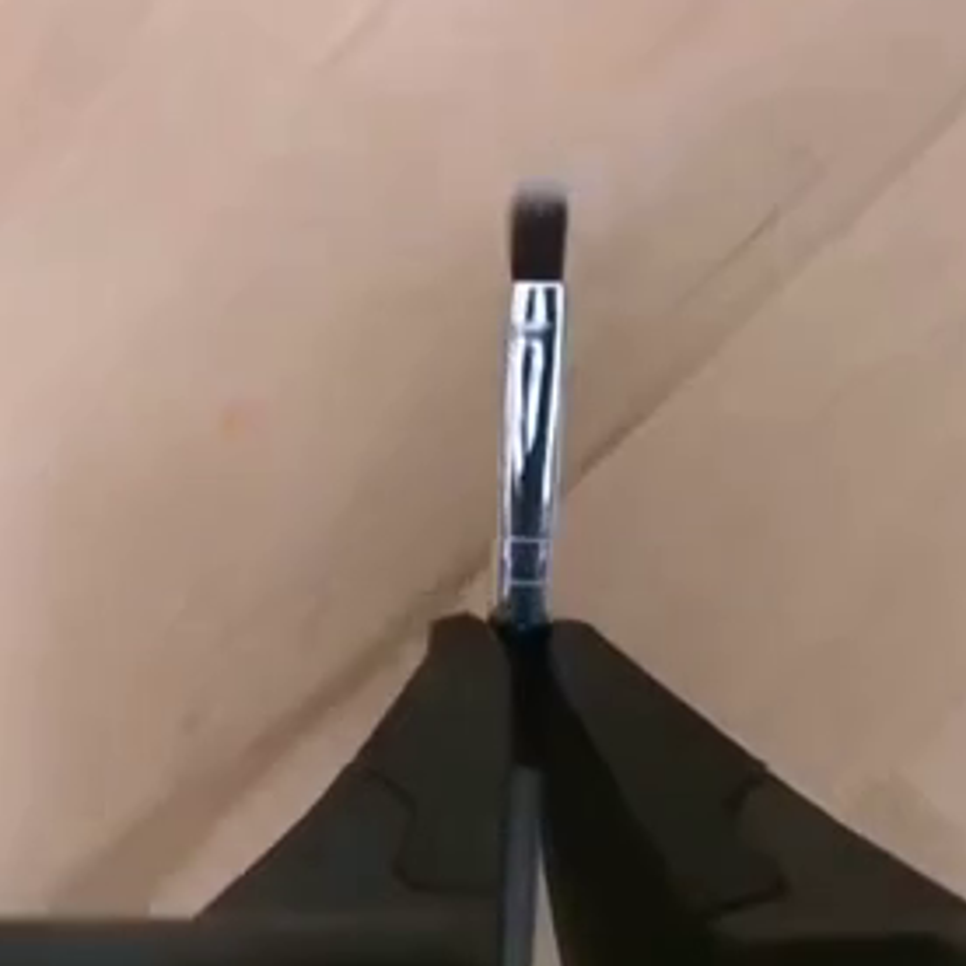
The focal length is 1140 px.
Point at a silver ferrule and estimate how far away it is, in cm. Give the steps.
Pixel: (537, 295)
Edges: (524, 625), (538, 282)
Apparent size = sqrt((538 - 524)**2 + (625 - 282)**2) = 343 px
True size ~ 3.2 cm
Depth = focal length * true size / apparent size = 1140 * 3.2 / 343 = 10.6 cm
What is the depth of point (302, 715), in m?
0.122
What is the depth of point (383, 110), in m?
0.110
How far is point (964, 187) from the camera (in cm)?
10.9
